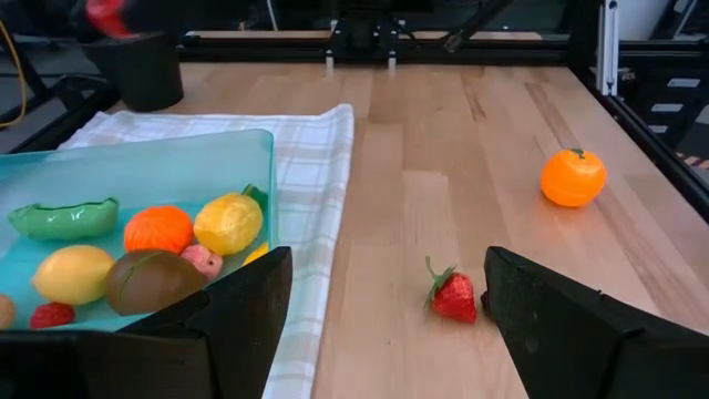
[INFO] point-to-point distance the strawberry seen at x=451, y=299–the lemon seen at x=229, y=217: 18 cm
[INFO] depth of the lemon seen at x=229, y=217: 28 cm
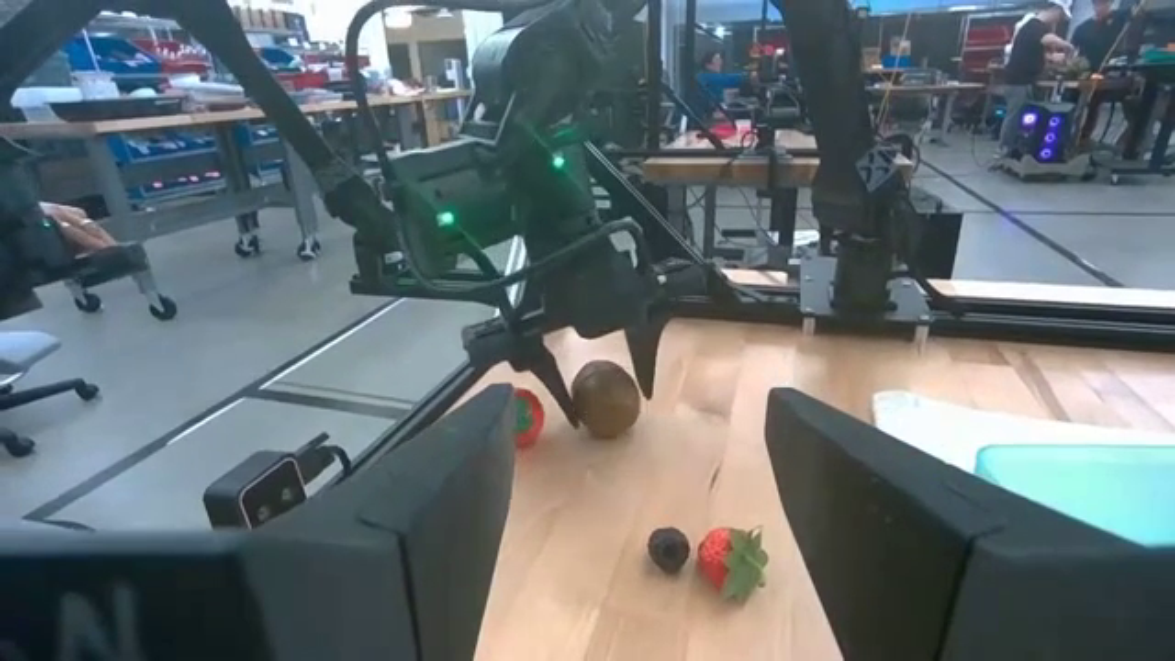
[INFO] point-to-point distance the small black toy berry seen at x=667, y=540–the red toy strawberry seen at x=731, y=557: 4 cm
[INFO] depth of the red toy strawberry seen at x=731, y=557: 31 cm
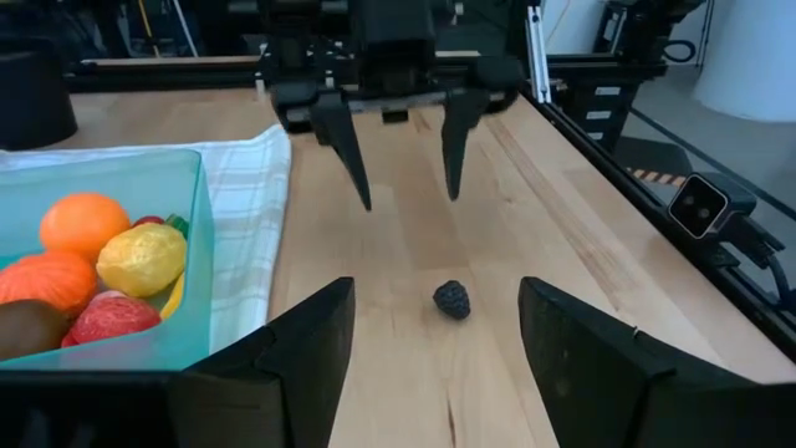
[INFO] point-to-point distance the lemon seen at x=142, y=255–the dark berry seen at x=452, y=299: 21 cm
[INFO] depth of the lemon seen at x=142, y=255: 26 cm
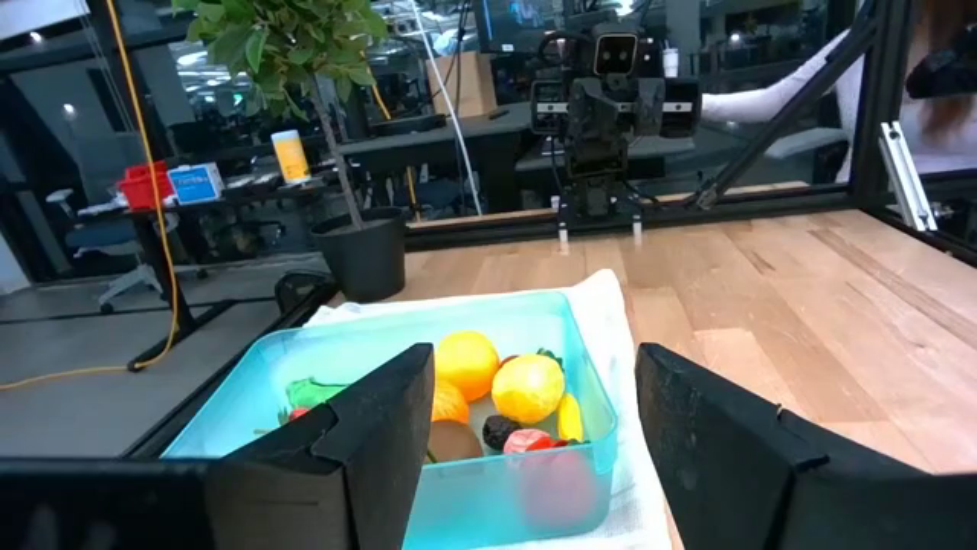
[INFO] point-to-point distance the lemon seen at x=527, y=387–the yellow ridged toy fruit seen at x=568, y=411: 3 cm
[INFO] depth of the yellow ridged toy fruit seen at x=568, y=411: 32 cm
